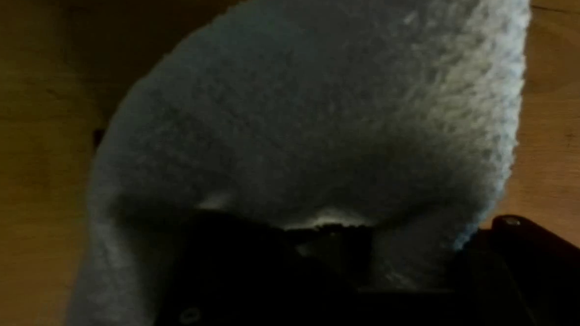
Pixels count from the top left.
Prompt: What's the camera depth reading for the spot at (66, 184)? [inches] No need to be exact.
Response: It's about 9 inches away.

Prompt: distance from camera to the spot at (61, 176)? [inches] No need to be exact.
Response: The camera is 9 inches from the spot at (61, 176).

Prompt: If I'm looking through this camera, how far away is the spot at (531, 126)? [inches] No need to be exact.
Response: I'd say 13 inches.

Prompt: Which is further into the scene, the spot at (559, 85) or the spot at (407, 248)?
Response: Looks like the spot at (559, 85).

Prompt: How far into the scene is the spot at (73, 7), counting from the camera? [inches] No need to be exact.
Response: 8 inches from the camera.

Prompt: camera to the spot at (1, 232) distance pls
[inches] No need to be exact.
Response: 9 inches, roughly.

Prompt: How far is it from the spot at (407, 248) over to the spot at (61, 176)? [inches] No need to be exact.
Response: 8 inches or so.

